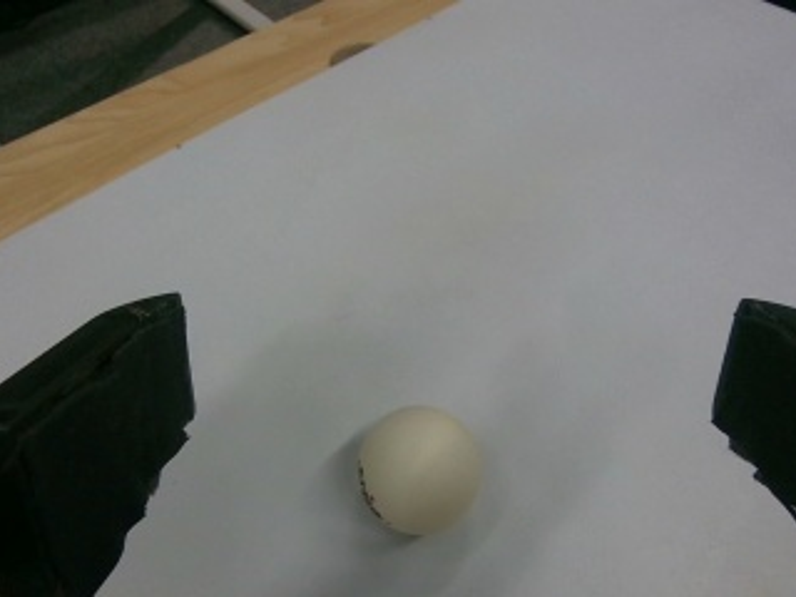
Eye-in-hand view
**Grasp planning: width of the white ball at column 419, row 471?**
Best guess: 3.8 centimetres.

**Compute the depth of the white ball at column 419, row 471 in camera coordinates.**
Looks like 15.8 centimetres.

